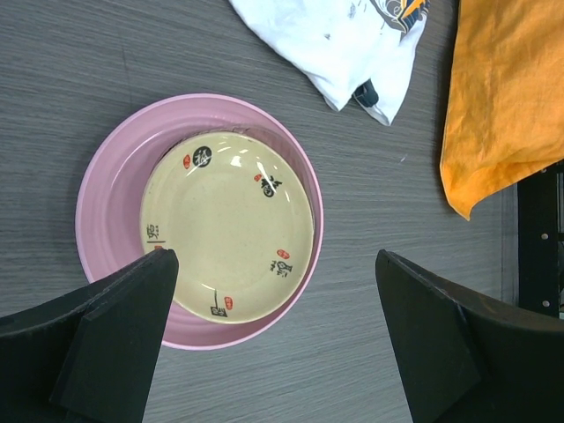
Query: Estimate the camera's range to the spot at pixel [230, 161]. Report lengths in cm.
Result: That's 29.0 cm.
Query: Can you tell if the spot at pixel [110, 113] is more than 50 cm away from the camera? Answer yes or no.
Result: no
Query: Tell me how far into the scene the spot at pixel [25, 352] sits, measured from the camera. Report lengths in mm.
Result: 61 mm, roughly.
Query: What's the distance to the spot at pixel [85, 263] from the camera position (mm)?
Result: About 223 mm.
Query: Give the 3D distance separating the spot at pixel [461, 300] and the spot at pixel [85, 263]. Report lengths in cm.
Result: 22.0 cm or so.
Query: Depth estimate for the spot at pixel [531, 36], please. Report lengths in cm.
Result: Depth: 40.9 cm.
